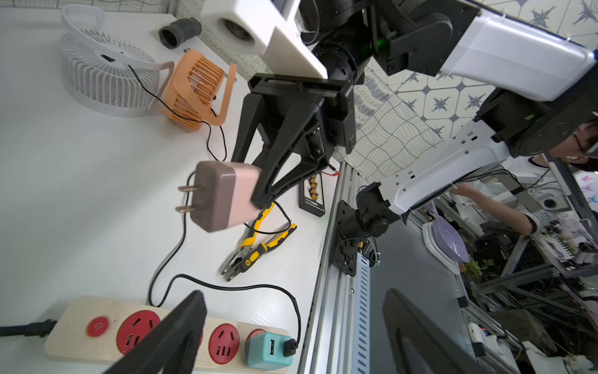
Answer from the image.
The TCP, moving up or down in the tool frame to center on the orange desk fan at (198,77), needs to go 3.0in up.
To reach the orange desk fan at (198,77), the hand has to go left.
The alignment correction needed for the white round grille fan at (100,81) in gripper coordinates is 11.8in left and 2.9in up.
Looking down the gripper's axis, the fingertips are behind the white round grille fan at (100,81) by 11.5in.
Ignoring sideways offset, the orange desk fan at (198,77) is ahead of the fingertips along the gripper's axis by 13.4in.
